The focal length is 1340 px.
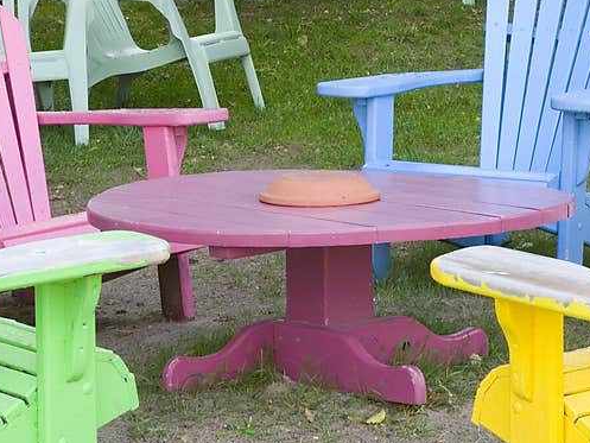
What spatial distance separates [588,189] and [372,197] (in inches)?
95.1

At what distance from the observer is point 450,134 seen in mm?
6195

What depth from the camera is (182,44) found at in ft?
21.3

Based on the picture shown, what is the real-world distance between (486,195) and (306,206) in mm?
441

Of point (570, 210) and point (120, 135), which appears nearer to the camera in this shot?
point (570, 210)

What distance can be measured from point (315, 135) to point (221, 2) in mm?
997

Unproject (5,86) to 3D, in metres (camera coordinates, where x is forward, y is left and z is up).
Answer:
(3.89, 0.84, 0.39)

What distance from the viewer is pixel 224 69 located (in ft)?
24.5

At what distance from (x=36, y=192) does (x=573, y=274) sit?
2.22m

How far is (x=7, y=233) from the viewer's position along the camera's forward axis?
3.34 metres

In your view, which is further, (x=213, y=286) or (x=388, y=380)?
(x=213, y=286)

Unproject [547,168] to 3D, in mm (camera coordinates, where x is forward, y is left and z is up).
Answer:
(4194, -787, 166)

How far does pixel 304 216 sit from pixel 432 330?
817 mm

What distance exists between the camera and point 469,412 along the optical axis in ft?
9.91

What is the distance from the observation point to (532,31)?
4.35 metres

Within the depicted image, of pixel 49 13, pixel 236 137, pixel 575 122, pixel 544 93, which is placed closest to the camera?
pixel 575 122

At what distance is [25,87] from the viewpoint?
12.9 ft

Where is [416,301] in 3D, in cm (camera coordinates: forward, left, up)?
(394, -36, -23)

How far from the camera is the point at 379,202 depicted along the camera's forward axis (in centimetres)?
307

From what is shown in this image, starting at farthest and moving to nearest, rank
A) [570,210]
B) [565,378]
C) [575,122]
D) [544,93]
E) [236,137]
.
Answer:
[236,137] → [544,93] → [575,122] → [570,210] → [565,378]

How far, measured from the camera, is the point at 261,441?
287cm

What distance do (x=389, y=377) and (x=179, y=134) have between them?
3.56 ft

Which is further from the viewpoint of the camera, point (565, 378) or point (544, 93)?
point (544, 93)
